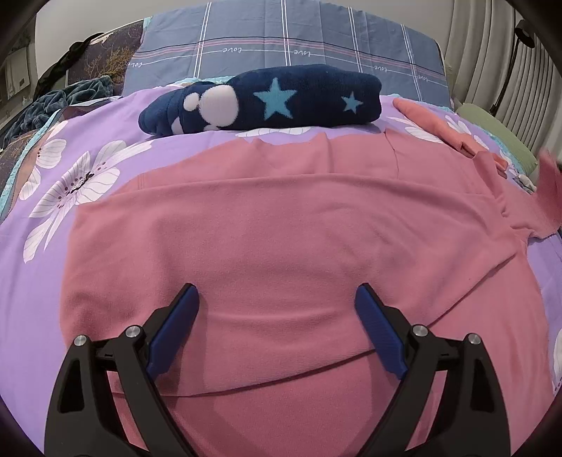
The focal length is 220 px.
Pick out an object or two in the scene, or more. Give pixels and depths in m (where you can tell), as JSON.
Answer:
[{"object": "purple flowered bedsheet", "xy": [52, 225]}, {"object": "pink garment", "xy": [267, 228], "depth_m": 0.126}, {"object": "folded navy star blanket", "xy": [281, 98], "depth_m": 0.237}]

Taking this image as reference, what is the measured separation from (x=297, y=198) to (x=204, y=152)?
10.4 centimetres

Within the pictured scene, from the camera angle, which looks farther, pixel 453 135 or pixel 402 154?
pixel 453 135

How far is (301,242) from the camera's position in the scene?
0.121 m

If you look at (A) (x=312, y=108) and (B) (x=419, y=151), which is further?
(A) (x=312, y=108)

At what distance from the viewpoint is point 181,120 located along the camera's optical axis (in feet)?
0.888

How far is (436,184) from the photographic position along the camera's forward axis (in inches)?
6.56

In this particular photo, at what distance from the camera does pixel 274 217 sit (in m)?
0.131

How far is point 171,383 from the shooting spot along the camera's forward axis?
0.230ft

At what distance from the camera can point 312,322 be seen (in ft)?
0.308

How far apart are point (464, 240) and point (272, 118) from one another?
0.831 feet

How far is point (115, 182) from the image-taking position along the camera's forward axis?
0.173 metres

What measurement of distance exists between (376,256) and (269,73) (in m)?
0.262

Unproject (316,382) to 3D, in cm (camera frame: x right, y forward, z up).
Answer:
(1.7, 7.7, -6.8)

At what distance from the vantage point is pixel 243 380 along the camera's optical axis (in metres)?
0.076

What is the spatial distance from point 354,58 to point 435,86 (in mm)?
473

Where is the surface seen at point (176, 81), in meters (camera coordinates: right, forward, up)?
(-0.332, 0.526, 0.481)
